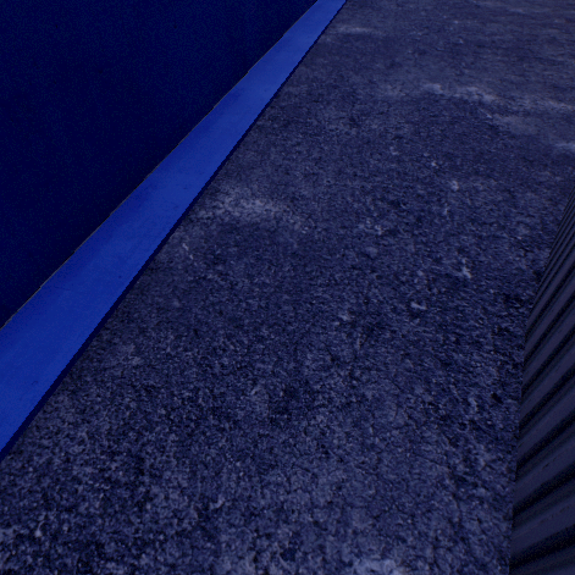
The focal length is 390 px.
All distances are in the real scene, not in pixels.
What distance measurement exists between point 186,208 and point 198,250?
456 millimetres

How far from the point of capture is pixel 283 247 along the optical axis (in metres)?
2.62

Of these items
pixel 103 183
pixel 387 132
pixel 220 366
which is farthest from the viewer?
pixel 387 132

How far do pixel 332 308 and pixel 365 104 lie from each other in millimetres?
2870

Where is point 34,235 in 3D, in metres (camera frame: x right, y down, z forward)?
(-1.44, -0.29, 2.27)

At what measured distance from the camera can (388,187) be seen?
308 cm

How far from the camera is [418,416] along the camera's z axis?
1.74 m

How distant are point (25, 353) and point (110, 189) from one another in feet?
4.29

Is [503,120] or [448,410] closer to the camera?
[448,410]

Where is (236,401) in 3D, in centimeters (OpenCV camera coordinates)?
(-24, 55, 183)

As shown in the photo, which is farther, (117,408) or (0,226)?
(0,226)

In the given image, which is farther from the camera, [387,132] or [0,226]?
[387,132]

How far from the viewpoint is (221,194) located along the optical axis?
309 centimetres

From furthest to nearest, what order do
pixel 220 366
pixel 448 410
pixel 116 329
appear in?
pixel 116 329 → pixel 220 366 → pixel 448 410

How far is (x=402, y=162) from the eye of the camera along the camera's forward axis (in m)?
3.33

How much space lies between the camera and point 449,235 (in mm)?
2644

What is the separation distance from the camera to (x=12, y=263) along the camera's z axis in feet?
7.08

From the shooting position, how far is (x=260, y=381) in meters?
1.91

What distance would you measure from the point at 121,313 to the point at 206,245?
0.72 m

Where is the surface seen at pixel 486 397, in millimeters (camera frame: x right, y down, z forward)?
(935, 520, 1799)

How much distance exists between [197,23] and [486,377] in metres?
3.69

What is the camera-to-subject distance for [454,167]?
324cm

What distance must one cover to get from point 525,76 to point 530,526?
4.97 m
